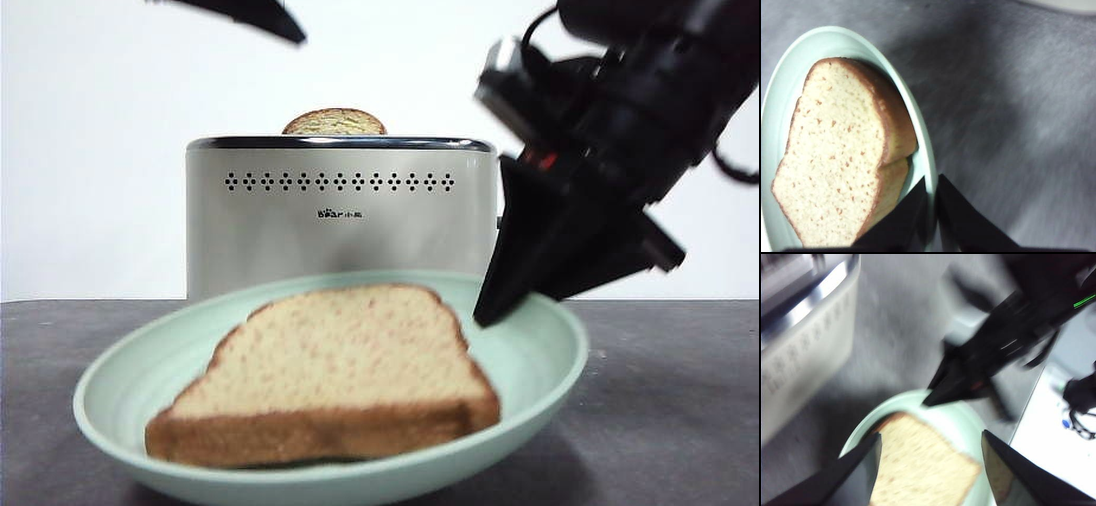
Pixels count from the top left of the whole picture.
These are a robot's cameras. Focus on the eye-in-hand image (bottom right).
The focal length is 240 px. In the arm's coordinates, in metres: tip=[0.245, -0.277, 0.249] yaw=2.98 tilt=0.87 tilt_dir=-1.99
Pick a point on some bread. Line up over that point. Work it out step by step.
Bread: at (923, 464)
Going straight down, the gripper lands at: (896, 467)
Error right in the image ≈ 0.027 m
Error up in the image ≈ 0.003 m
Image right, in the arm's axes = (cos(yaw), sin(yaw)) = (cos(2.98), sin(2.98)) = (-0.987, 0.161)
Image up, in the arm's axes = (-sin(yaw), cos(yaw)) = (-0.161, -0.987)
Move = error right · image right + error up · image up = 0.027 · (-0.987, 0.161) + 0.003 · (-0.161, -0.987) = (-0.027, 0.001) m
Target = tip + move = (0.245, -0.277) + (-0.027, 0.001) = (0.218, -0.276) m
Length of the move = √((-0.027)² + 0.001²) = 0.027 m
Already lined up (within 0.02 m)? 0.027 ≥ 0.02, so no
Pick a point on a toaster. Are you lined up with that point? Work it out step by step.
Toaster: at (803, 359)
Going straight down, the gripper lands at: (896, 467)
Error right in the image ≈ -0.095 m
Error up in the image ≈ 0.085 m
Image right, in the arm's axes = (cos(yaw), sin(yaw)) = (cos(2.98), sin(2.98)) = (-0.987, 0.161)
Image up, in the arm's axes = (-sin(yaw), cos(yaw)) = (-0.161, -0.987)
Move = error right · image right + error up · image up = -0.095 · (-0.987, 0.161) + 0.085 · (-0.161, -0.987) = (0.080, -0.099) m
Target = tip + move = (0.245, -0.277) + (0.080, -0.099) = (0.325, -0.376) m
Length of the move = √(0.080² + (-0.099)²) = 0.127 m
Lined up (within 0.02 m)? 0.127 ≥ 0.02, so no
